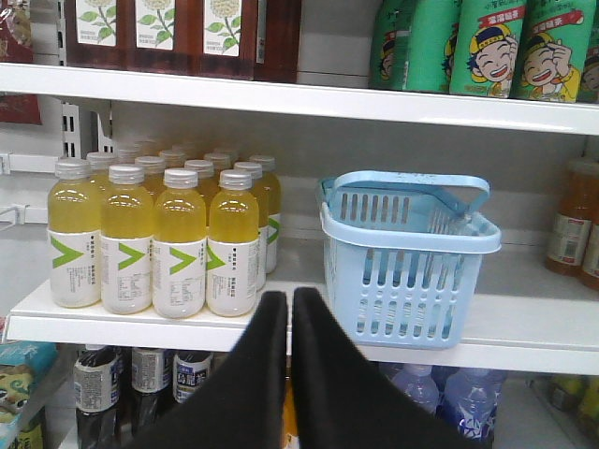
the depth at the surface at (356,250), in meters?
It's about 0.506 meters away.
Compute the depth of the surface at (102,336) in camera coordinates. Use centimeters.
57.5 centimeters.
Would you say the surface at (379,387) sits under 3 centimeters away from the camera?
No
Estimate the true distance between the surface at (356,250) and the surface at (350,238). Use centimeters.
~2.1 centimeters
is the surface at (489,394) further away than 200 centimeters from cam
No
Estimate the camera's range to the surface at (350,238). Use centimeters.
The surface at (350,238) sits about 49.2 centimeters away.
